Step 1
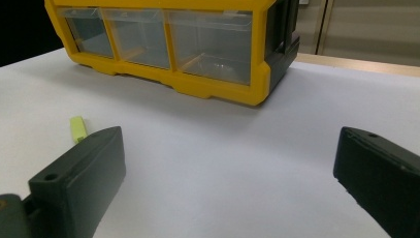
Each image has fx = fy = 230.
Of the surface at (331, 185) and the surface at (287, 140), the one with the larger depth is the surface at (287, 140).
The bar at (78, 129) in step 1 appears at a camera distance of 243 millimetres.
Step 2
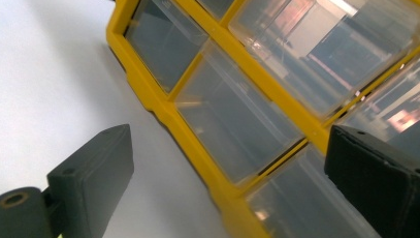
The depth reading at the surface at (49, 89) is 190 millimetres.
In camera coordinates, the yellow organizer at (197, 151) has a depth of 219 millimetres.
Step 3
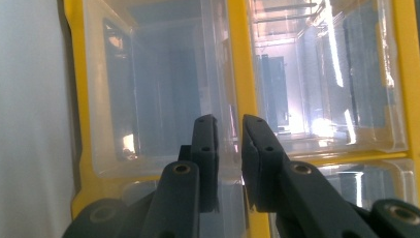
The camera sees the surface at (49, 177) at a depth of 122 millimetres.
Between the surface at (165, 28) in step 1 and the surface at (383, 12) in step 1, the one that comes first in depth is the surface at (165, 28) in step 1.
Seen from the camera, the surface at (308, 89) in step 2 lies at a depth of 167 millimetres.
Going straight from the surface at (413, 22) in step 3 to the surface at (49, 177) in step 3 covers 225 millimetres.
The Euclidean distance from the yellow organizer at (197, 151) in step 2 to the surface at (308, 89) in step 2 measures 114 millimetres.
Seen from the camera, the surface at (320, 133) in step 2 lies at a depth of 157 millimetres.
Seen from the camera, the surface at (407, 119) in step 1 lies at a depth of 235 millimetres.
